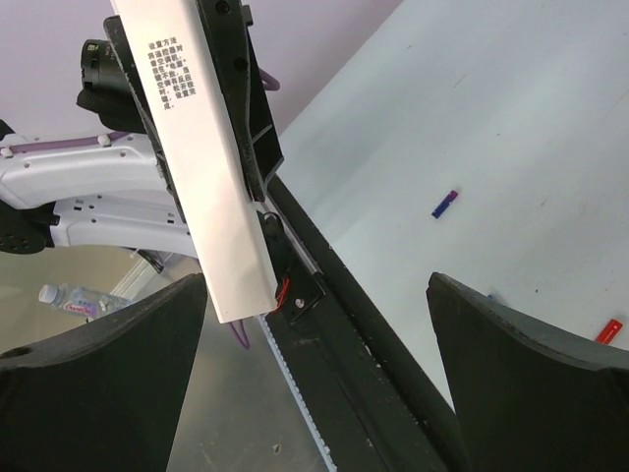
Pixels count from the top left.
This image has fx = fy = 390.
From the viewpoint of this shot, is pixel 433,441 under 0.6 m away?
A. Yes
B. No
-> A. Yes
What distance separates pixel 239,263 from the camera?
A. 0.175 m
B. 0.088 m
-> A. 0.175 m
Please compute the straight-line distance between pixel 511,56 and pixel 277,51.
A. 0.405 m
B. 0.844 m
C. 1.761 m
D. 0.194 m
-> A. 0.405 m
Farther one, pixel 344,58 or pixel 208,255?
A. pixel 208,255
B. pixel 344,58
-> B. pixel 344,58
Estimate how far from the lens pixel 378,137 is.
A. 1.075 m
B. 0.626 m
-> B. 0.626 m
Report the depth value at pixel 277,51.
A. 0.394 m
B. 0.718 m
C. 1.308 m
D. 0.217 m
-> B. 0.718 m
